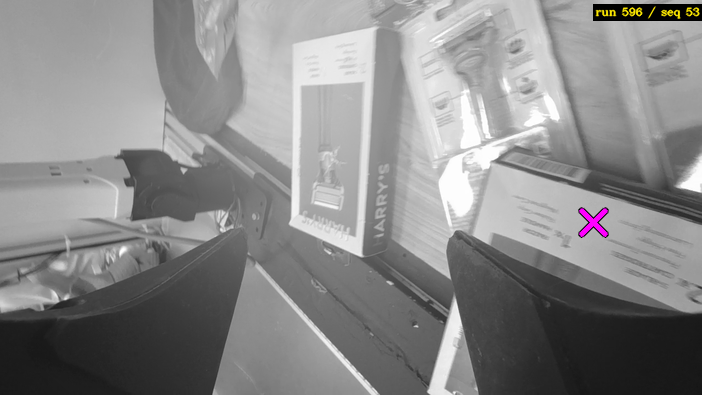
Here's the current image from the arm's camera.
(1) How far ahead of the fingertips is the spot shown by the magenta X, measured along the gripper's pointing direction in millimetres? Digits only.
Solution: 15
